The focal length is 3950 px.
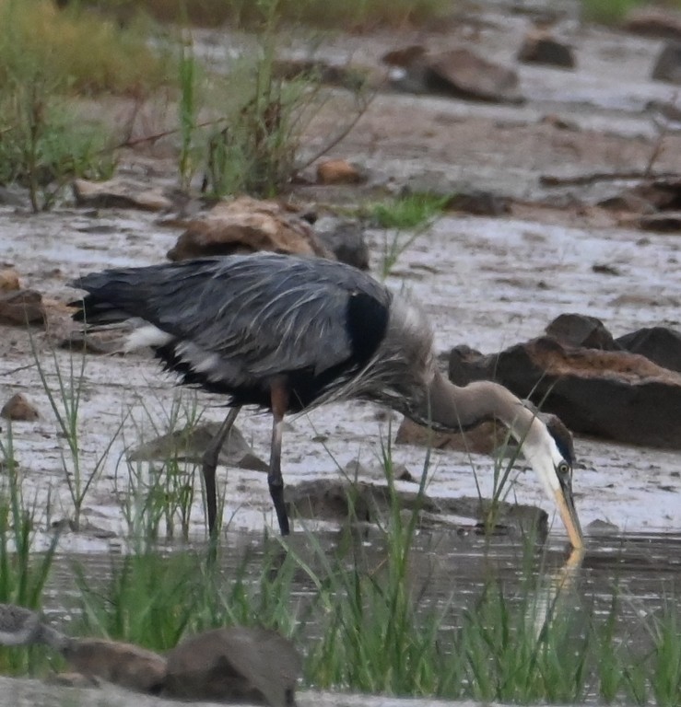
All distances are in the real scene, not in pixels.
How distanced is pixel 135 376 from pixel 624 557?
10.2 feet

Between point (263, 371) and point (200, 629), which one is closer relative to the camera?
point (200, 629)

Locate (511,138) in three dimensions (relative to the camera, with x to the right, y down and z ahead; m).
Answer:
(1.24, -1.56, 28.61)

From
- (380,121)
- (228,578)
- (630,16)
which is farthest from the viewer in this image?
(630,16)

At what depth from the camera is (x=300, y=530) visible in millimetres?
11758

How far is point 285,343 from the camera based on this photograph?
38.2 feet

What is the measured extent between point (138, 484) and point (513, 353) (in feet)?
14.6

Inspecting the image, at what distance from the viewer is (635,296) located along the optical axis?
17219 millimetres

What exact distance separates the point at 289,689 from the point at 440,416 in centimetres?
623

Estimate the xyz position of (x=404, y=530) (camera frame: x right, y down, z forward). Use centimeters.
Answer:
(14, 39, 878)

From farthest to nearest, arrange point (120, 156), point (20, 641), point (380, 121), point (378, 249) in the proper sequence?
point (380, 121), point (120, 156), point (378, 249), point (20, 641)

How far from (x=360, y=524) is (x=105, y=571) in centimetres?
164

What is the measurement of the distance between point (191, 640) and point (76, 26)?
19.3 meters

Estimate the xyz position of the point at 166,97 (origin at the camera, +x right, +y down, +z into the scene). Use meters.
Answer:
(-0.87, -1.28, 19.72)

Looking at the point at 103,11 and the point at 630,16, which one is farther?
the point at 630,16

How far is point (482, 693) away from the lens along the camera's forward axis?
23.1ft

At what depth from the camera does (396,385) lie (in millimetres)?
12281

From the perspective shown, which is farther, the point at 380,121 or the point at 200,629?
the point at 380,121

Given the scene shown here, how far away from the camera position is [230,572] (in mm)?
9359

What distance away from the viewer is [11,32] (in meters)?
17.7

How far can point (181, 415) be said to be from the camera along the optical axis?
42.7 ft

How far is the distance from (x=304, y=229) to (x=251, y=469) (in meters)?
3.32

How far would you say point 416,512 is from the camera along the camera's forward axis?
805cm
